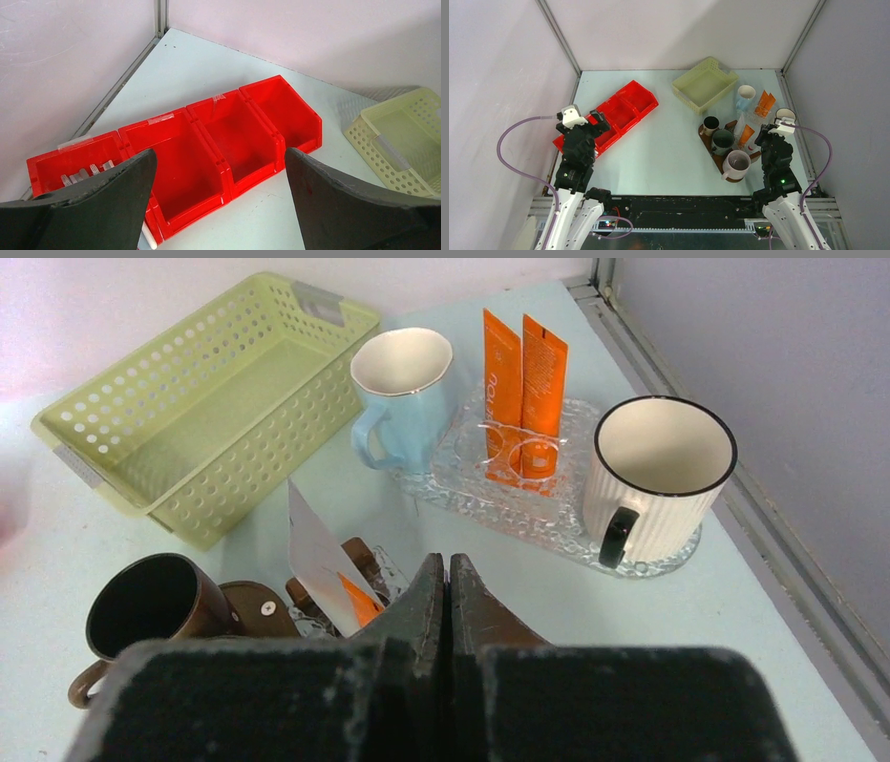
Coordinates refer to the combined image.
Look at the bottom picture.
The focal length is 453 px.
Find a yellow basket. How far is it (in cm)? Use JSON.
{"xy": [211, 405], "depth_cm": 52.9}
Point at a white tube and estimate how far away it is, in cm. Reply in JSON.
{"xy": [314, 542], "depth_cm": 20.2}
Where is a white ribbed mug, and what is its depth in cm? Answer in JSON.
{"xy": [657, 474], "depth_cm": 33.9}
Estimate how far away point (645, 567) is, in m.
0.350
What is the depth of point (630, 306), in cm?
58.5
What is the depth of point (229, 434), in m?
0.498
